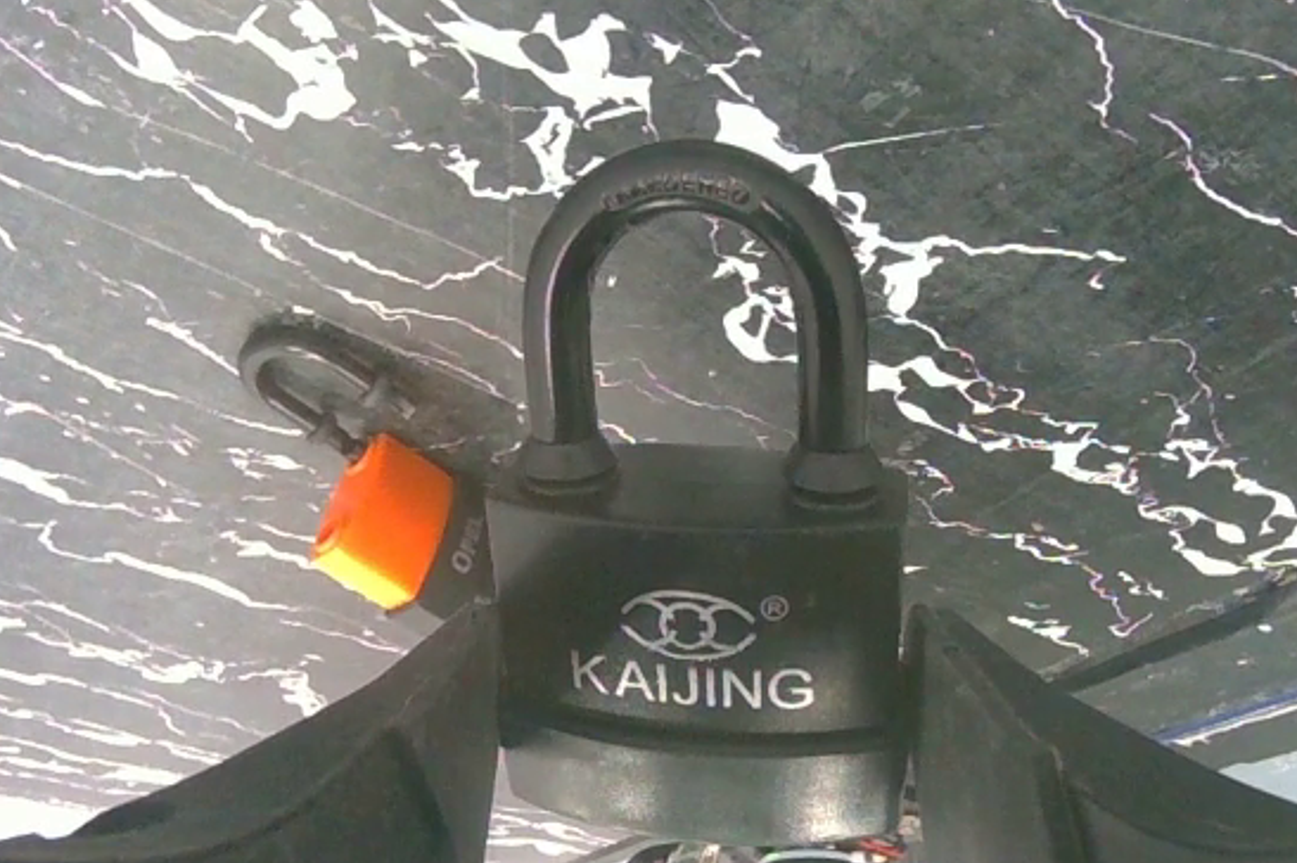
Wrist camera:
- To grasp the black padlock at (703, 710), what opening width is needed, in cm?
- about 5.3 cm
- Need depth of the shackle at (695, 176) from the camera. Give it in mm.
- about 111 mm
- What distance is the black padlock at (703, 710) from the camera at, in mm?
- about 132 mm
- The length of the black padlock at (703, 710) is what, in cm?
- about 8.7 cm
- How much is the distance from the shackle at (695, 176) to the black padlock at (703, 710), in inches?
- about 2.6 in
